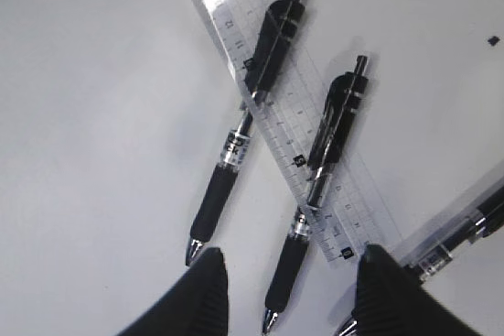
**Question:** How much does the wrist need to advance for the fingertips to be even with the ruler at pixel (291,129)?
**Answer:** 10.1 cm

